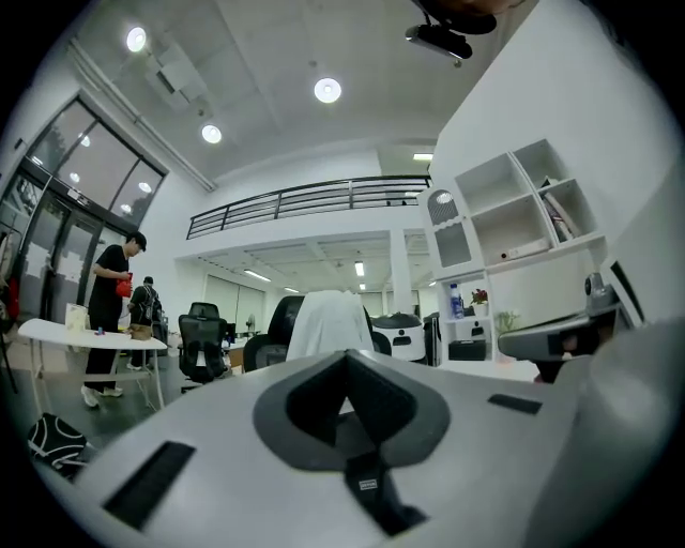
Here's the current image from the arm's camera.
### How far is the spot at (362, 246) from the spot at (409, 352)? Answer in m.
around 2.79 m

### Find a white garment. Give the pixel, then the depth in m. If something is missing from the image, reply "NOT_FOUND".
(330, 322), 0.50 m

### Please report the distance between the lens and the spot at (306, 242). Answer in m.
around 2.97 m

